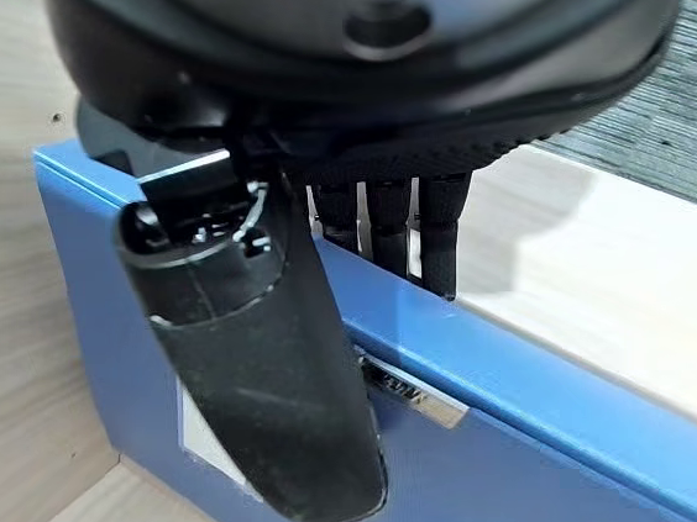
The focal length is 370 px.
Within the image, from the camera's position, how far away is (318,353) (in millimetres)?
61

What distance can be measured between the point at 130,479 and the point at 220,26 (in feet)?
1.17

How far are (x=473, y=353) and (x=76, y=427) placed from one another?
0.29m

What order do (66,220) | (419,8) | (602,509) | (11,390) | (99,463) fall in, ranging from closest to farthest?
1. (419,8)
2. (602,509)
3. (66,220)
4. (11,390)
5. (99,463)

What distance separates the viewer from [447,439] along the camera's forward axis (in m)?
0.10

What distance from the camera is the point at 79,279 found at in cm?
14.1

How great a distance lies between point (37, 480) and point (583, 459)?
1.076ft

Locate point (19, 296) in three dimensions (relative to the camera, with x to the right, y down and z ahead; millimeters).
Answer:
(-176, 19, 195)

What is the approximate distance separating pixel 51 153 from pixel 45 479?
25.4cm

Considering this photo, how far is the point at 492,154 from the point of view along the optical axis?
0.221 feet

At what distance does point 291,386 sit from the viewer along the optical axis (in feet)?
0.20

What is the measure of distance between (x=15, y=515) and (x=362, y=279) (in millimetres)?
306

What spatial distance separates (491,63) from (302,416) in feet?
0.19

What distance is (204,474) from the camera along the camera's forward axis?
19.6 cm

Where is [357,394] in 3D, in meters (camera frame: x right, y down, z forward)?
(0.002, 0.026, 0.070)

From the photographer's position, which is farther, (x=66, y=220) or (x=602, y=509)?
(x=66, y=220)

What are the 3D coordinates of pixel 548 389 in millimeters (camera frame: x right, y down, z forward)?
(53, 34, 98)

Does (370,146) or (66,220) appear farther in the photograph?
(66,220)

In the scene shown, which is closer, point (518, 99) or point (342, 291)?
point (518, 99)

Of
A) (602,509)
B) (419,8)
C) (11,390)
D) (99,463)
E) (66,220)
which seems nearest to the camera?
(419,8)

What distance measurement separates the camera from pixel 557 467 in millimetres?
91

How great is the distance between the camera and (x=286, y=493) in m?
0.07

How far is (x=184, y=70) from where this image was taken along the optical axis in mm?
47
